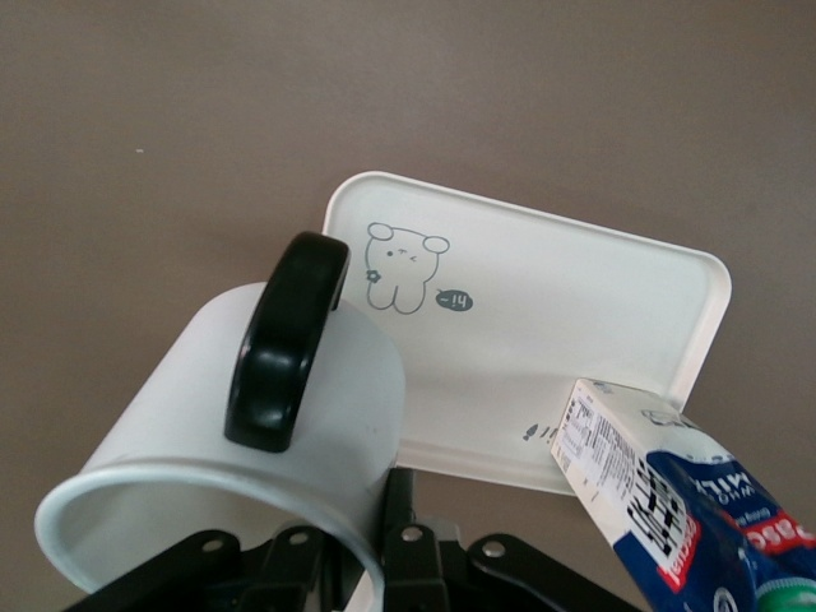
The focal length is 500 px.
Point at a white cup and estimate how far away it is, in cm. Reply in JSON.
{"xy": [256, 432], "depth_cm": 10.7}
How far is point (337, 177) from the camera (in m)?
0.342
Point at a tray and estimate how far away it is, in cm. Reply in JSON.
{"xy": [548, 320], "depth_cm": 37.8}
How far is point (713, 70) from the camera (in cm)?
33.3
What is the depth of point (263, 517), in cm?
17.0
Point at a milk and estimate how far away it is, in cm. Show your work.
Position in the image: (663, 511)
Edge pixels: (626, 568), (733, 458)
Size in the image = √((733 - 626)² + (568 - 458)²) = 153 px
Actual size ≈ 9.2 cm
Depth = focal length · actual size / size in the image = 500 · 9.2 / 153 = 30.1 cm
